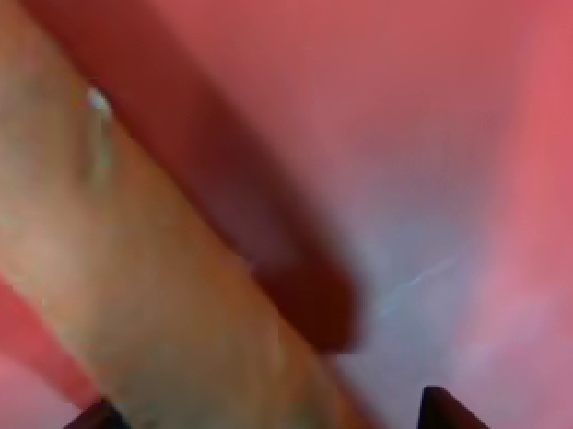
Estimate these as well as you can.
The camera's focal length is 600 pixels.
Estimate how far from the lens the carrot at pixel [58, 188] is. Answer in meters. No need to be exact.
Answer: It's 0.06 m away.
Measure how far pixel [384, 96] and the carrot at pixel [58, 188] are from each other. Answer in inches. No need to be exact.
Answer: My estimate is 2 in.
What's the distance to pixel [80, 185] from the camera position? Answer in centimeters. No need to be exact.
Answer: Depth: 6 cm.
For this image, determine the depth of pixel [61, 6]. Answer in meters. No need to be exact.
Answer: Maybe 0.07 m.
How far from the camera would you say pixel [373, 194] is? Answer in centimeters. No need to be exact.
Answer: I'd say 9 cm.
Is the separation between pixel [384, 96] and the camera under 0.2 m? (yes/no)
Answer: yes
